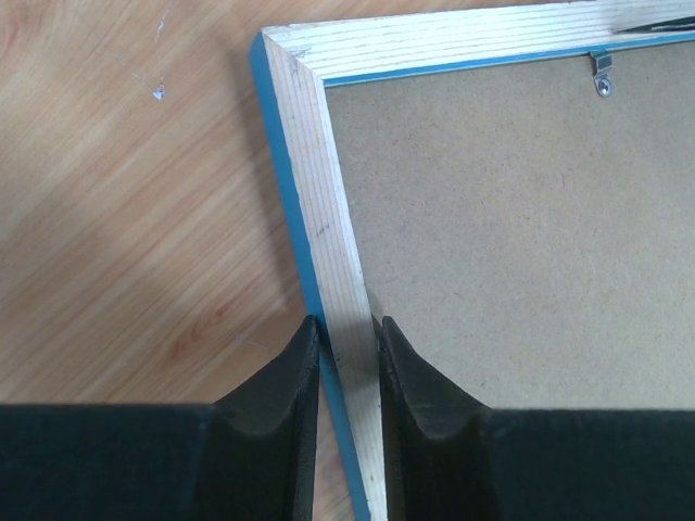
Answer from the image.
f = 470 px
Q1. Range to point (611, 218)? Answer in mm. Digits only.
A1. 179

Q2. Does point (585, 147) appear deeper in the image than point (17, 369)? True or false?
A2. True.

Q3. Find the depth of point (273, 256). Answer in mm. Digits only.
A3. 147

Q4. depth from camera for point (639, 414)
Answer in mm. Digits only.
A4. 34

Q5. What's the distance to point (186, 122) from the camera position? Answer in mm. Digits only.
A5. 136

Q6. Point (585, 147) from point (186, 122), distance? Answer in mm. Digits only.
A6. 140

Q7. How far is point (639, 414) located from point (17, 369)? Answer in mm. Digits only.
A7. 145

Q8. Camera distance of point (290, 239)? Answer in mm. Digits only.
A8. 148

